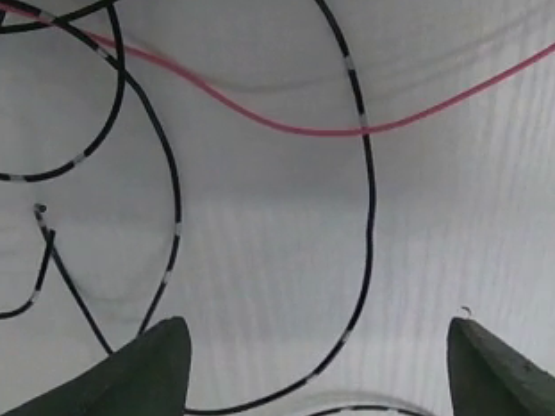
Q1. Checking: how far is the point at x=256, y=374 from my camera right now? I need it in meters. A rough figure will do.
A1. 0.19

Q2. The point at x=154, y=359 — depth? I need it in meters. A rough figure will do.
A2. 0.12

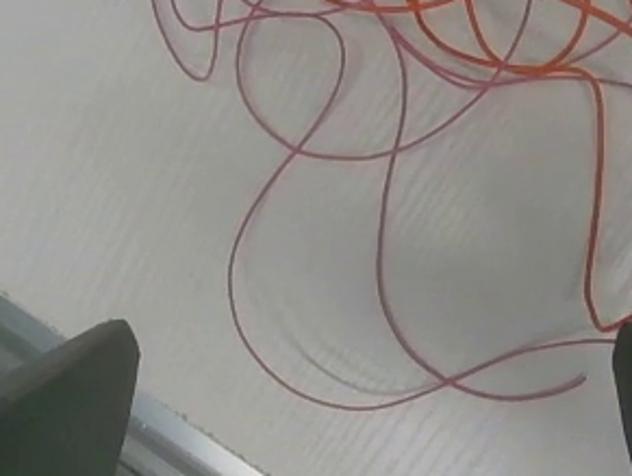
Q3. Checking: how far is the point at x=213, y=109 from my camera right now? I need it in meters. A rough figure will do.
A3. 0.31

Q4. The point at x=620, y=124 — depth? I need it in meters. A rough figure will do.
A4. 0.28

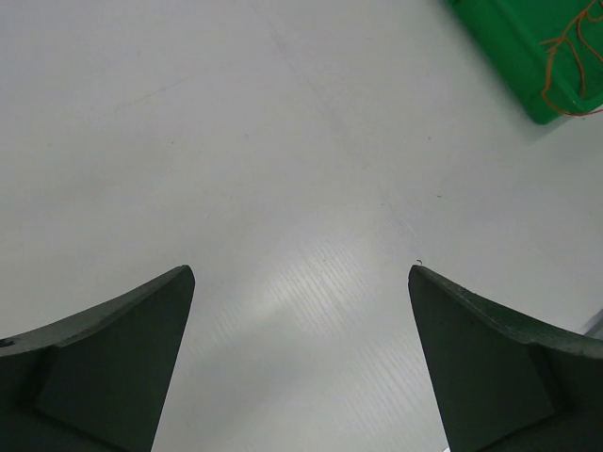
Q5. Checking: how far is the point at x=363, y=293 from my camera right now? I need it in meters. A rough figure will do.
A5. 0.36

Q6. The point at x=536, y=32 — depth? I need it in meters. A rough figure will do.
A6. 0.47

